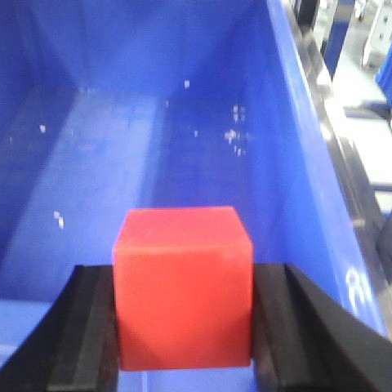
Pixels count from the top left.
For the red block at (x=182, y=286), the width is 3.4 centimetres.
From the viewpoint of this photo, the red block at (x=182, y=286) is 9.9 centimetres away.
